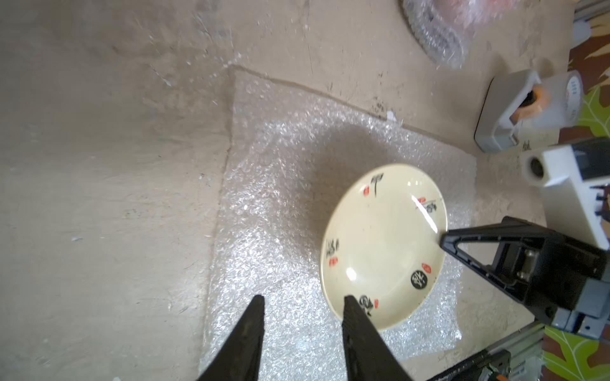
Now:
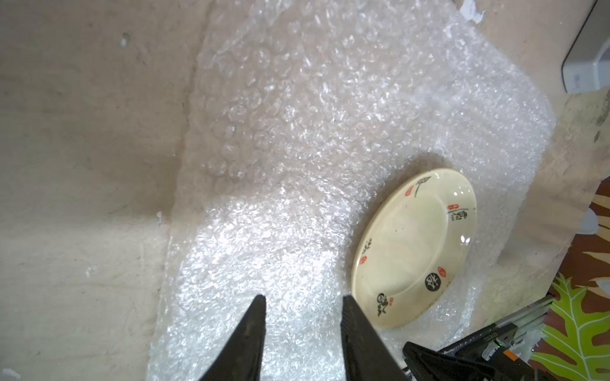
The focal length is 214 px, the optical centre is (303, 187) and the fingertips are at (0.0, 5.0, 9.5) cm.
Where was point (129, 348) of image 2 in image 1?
[186, 362]
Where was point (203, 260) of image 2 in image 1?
[231, 293]
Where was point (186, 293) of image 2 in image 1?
[221, 318]
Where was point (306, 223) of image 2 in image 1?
[296, 259]
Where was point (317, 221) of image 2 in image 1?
[303, 257]
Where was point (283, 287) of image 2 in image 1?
[285, 308]
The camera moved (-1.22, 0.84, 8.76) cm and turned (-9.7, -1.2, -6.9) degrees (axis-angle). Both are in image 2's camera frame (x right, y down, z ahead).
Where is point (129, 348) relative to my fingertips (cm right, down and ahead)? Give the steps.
Match in image 1: (186, 362)
Lens distortion: small
With the camera's turn undone = (186, 362) rotated by (9.7, 1.2, 6.9) degrees = (188, 294)
Parallax in x = 188 - 129 = 59 px
Pixels from centre = 188 - 303 = -115 px
Depth = (focal length * move right - pixels from centre * move ahead) / parallax = (214 * (-1.22) - (-115) * 8.76) / 59 = (-261.08 - (-1007.4)) / 59 = 746.32 / 59 = 12.6 cm
Right of the camera: about -10.3 cm
Down from the camera: about 8.9 cm
From the fingertips = (right, down, depth) - fingertips = (-10.3, 8.9, 12.6) - (0.0, 5.0, 9.5) = (-10.3, 3.9, 3.1) cm
Is that point where the fingertips would close? no
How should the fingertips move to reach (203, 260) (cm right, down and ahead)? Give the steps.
Match in image 1: (231, 293)
Lens distortion: small
With the camera's turn undone = (231, 293) rotated by (9.7, 1.2, 6.9) degrees = (231, 242)
Parallax in x = 231 - 203 = 28 px
Pixels from centre = 231 - 303 = -72 px
Depth = (focal length * move right - pixels from centre * move ahead) / parallax = (214 * (-1.22) - (-72) * 8.76) / 28 = (-261.08 - (-630.72)) / 28 = 369.64 / 28 = 13.2 cm
Right of the camera: about -6.2 cm
Down from the camera: about 4.2 cm
From the fingertips = (right, down, depth) - fingertips = (-6.2, 4.2, 13.2) - (0.0, 5.0, 9.5) = (-6.2, -0.8, 3.7) cm
Is that point where the fingertips would close? no
